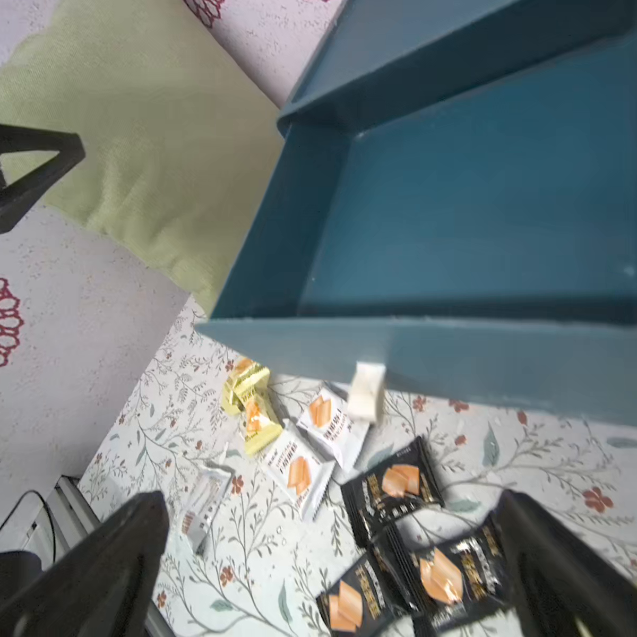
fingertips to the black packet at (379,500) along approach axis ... 13 cm
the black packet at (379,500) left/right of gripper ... right
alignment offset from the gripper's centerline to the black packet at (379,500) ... 4 cm to the right, 17 cm down
